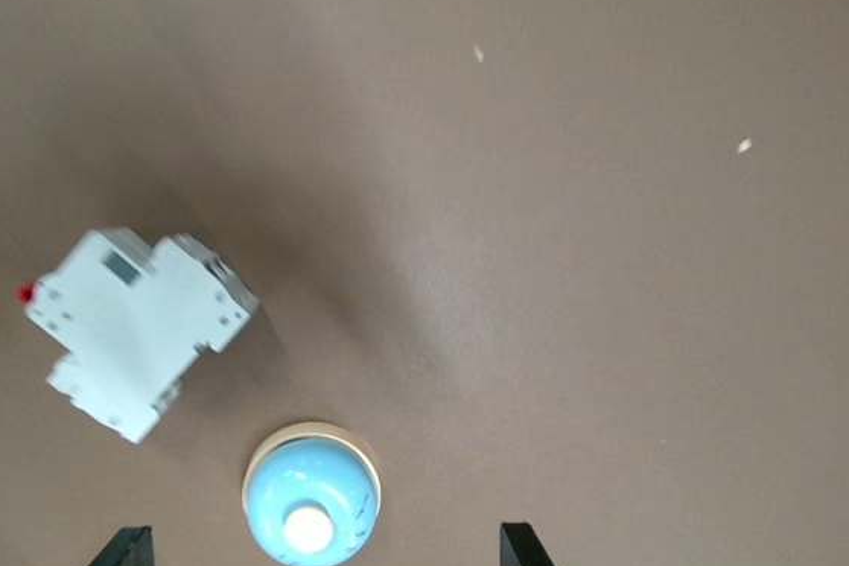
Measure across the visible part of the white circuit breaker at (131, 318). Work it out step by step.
Real size ≈ 6.1 cm
Opposite edges: (65, 259), (187, 367)
Size in pixels = √((187 - 65)² + (367 - 259)²) = 163 px
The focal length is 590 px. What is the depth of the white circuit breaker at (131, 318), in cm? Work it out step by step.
Depth = focal length · real size / size in pixels = 590 · 6.1 / 163 = 22.1 cm
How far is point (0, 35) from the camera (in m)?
0.238
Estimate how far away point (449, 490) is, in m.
0.287
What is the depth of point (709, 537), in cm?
29.8
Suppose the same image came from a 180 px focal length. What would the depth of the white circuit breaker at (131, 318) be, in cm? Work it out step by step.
Depth = focal length · real size / size in pixels = 180 · 6.1 / 163 = 6.7 cm
